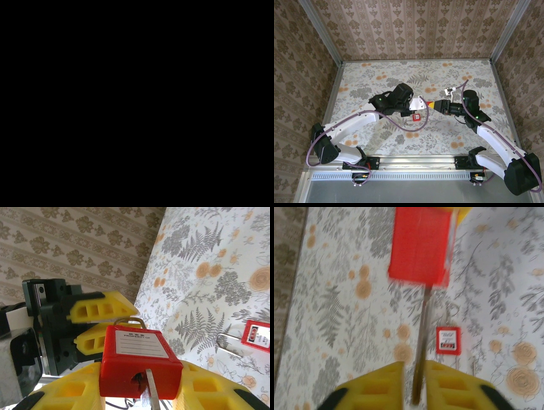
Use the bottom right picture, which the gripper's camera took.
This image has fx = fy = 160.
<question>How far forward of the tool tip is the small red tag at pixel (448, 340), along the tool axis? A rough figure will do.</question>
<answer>About 0.15 m</answer>
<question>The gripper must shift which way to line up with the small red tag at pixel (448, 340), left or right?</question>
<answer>Right</answer>
